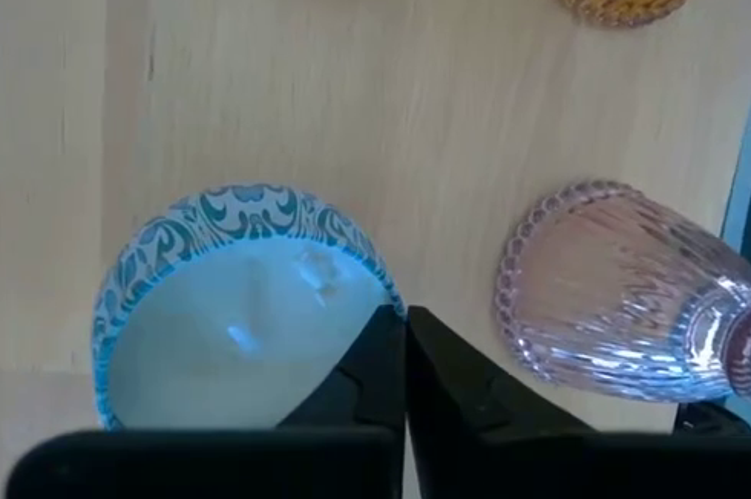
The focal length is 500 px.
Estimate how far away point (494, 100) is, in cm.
14.7
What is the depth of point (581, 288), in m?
0.14
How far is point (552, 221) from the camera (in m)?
0.15
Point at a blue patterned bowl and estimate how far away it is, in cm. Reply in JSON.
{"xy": [247, 285], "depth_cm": 9.9}
